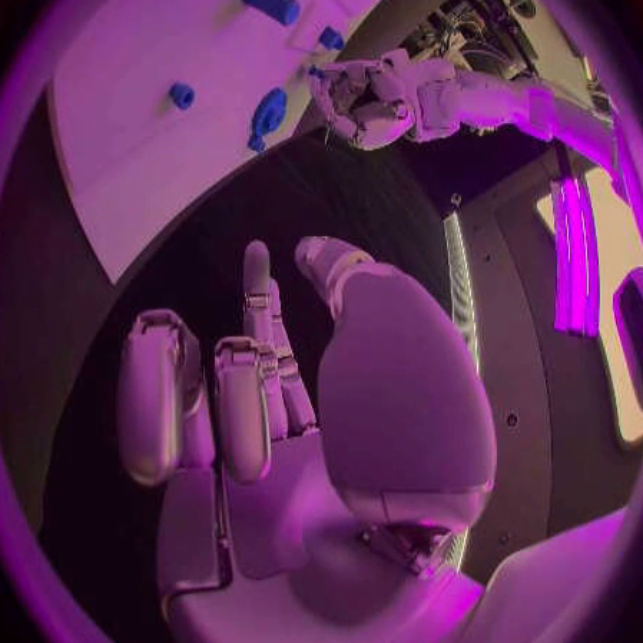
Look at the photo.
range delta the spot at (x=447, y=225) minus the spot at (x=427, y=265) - 84cm.
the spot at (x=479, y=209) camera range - 198cm.
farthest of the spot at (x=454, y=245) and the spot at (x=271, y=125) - The spot at (x=454, y=245).
